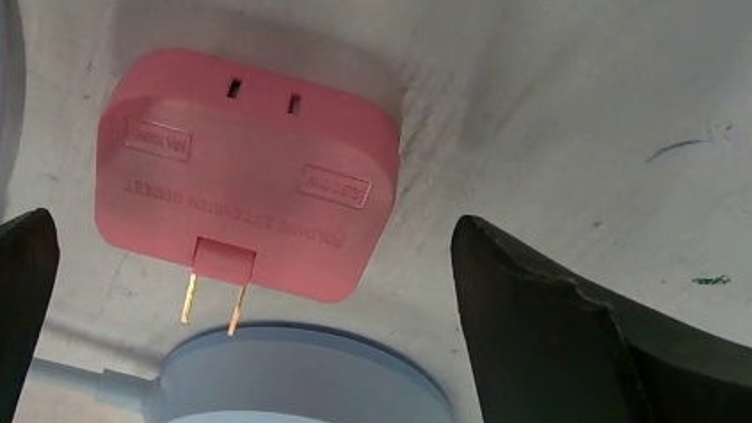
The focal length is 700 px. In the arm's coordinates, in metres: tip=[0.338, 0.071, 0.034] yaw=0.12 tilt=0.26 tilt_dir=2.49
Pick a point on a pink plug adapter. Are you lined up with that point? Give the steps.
Pink plug adapter: at (244, 173)
Where the gripper would land: (260, 212)
Gap right in the image ≈ -0.004 m
Gap up in the image ≈ 0.011 m
Image right, in the arm's axes = (cos(yaw), sin(yaw)) = (cos(0.12), sin(0.12)) = (0.993, 0.120)
Image up, in the arm's axes = (-sin(yaw), cos(yaw)) = (-0.120, 0.993)
Move = gap right · image right + gap up · image up = -0.004 · (0.993, 0.120) + 0.011 · (-0.120, 0.993) = (-0.005, 0.010) m
Goal = tip + move = (0.338, 0.071) + (-0.005, 0.010) = (0.333, 0.081) m
Length of the move = √((-0.005)² + 0.010²) = 0.011 m
Lined up (within 0.02 m)? 0.011 < 0.02, so yes
